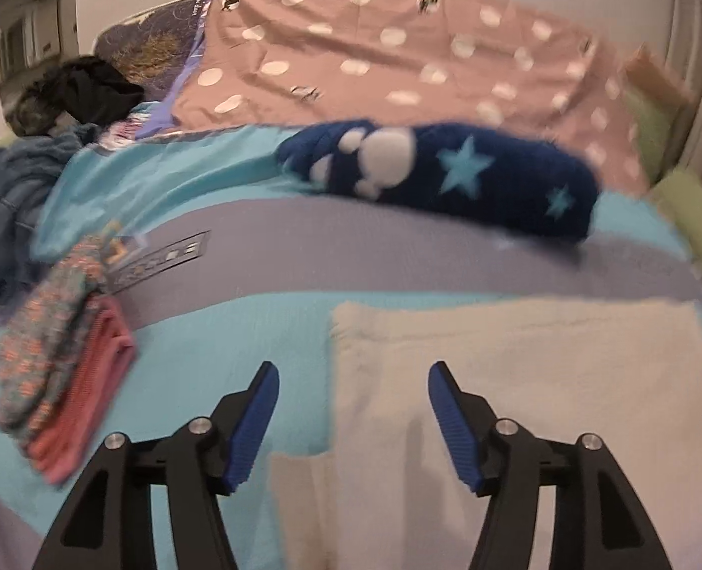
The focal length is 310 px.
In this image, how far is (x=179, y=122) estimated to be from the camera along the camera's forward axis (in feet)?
1.824

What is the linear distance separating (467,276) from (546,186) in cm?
11.8

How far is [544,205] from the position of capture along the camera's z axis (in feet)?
0.752

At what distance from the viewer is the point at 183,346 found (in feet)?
0.639

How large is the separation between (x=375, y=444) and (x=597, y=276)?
261 millimetres

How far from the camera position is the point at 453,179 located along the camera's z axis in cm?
26.4

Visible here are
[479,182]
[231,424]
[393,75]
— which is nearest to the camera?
[231,424]

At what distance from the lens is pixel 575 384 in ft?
0.496

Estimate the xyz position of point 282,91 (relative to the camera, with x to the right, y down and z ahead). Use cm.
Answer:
(-14.7, -41.7, 56.1)

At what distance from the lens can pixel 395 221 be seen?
27.8 cm

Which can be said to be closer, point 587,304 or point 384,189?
point 587,304

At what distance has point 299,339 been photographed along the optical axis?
17.7 centimetres

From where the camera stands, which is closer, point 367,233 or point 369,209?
point 367,233

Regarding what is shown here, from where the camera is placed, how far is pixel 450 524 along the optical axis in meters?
0.103

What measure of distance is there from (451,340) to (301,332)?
8.8 centimetres

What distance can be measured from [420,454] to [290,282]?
14.3 centimetres

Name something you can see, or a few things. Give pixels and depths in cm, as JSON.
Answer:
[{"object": "cream garment", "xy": [528, 396], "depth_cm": 14.7}]

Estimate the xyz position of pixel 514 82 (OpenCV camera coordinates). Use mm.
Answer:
(460, -574, 642)
